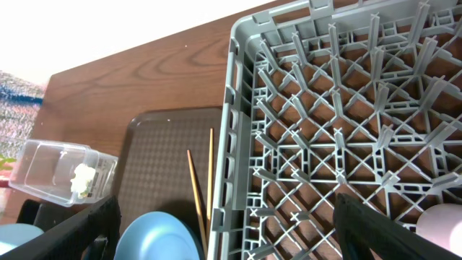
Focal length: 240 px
Would cropping away the right half of this picture keep the part of the plate at (156,238) in view? Yes
If the grey rack at (342,116) were pushed to the right in the image, would it end up nearer the photo's centre? No
